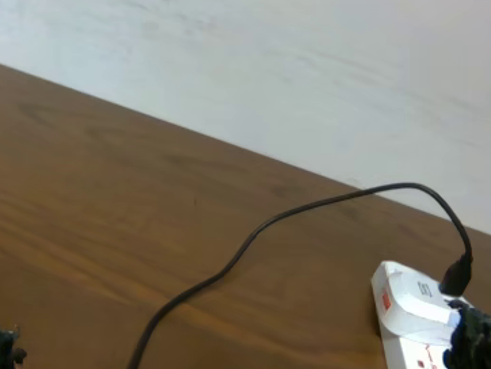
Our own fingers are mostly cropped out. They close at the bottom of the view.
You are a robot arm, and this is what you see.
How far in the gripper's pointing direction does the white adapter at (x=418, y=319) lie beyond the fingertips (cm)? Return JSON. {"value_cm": 18.7}
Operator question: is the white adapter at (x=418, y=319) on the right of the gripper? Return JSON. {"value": true}
